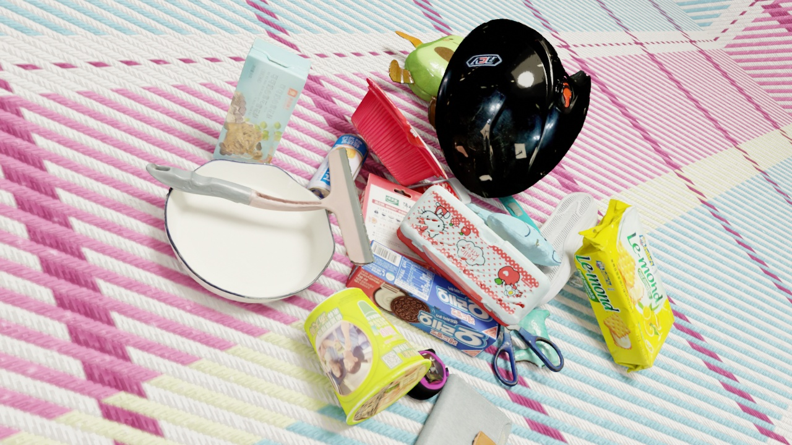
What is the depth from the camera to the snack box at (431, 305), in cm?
75.2
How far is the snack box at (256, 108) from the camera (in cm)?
73.3
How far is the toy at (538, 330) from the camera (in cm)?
82.1
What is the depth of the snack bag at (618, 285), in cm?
89.8
